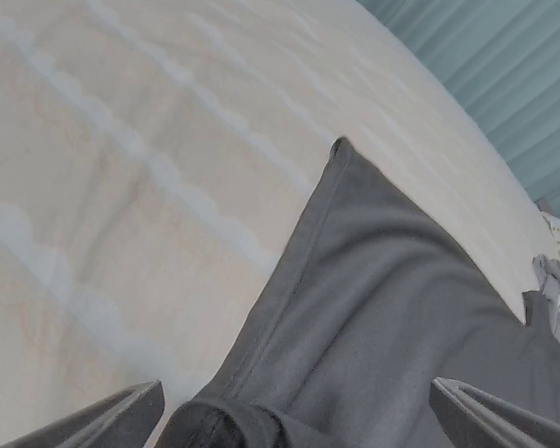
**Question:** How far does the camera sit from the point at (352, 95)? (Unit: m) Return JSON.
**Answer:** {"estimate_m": 0.365}

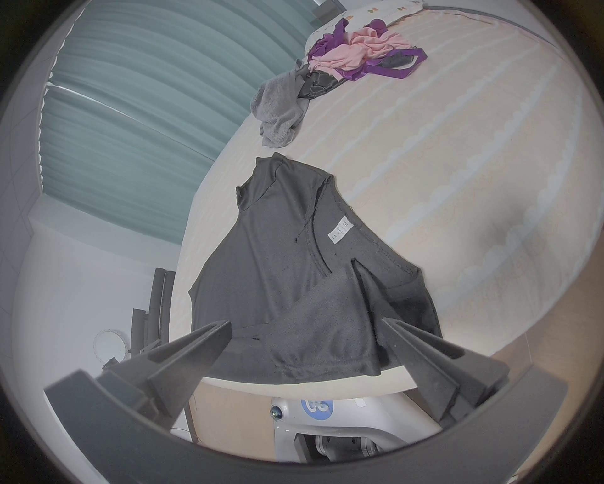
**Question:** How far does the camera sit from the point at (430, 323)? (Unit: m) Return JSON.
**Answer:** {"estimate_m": 0.103}

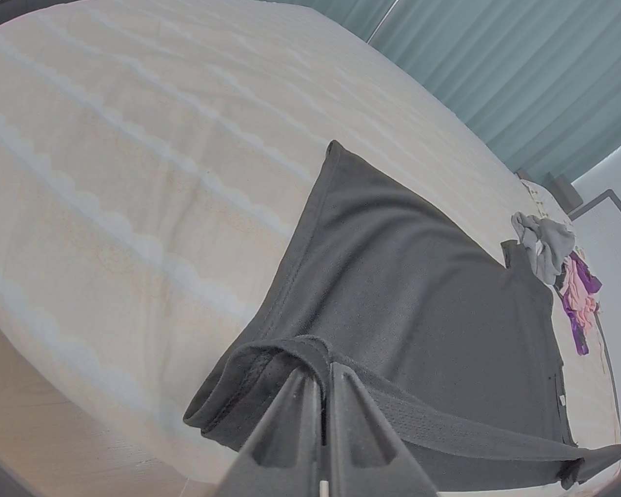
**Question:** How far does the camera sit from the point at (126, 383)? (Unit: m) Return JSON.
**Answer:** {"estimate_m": 0.112}

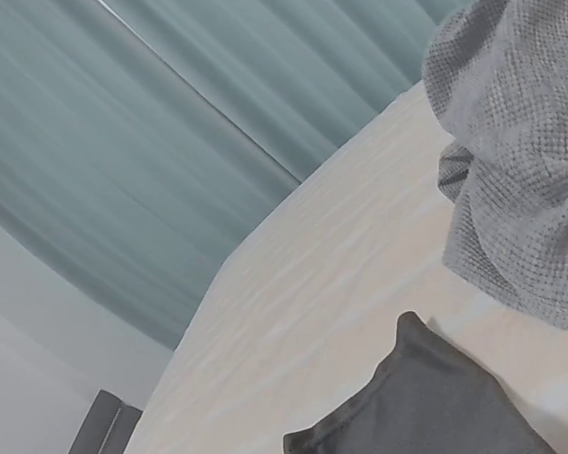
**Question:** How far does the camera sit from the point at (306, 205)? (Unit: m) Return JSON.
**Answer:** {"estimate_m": 0.902}

